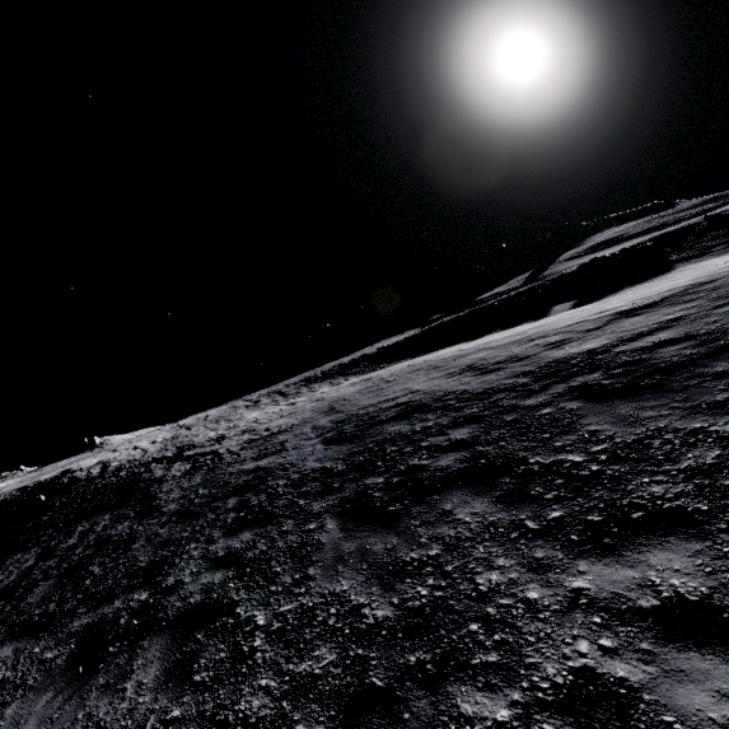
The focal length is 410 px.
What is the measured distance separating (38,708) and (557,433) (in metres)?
7.32

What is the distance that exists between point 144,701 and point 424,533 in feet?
11.0

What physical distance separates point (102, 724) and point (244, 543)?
2.75 m

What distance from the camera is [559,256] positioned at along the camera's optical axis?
204 ft

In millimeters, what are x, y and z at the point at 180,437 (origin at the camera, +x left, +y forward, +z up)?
(10177, 21979, -4044)

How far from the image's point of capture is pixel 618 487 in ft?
13.8

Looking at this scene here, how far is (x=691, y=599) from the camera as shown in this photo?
281 centimetres

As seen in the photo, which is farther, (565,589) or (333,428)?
(333,428)

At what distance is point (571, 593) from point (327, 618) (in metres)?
2.33

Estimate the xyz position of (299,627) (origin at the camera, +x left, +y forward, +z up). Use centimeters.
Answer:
(68, 416, -273)

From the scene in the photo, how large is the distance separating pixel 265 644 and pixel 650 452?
457 centimetres

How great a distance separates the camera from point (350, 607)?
163 inches

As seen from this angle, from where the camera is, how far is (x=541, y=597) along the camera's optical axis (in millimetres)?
3321

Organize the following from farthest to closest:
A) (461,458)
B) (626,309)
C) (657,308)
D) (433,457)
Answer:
1. (626,309)
2. (657,308)
3. (433,457)
4. (461,458)

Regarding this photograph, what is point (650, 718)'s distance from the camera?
2.28 metres

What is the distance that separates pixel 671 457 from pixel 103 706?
21.4 ft

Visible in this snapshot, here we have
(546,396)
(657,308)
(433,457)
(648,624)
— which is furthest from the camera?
(657,308)

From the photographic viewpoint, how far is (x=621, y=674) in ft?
8.35

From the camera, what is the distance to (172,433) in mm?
24438

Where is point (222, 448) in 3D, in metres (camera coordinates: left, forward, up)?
(5.47, 15.33, -3.25)

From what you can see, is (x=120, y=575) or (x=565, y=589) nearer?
(x=565, y=589)

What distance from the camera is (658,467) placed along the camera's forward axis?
4240mm

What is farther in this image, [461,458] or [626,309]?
[626,309]
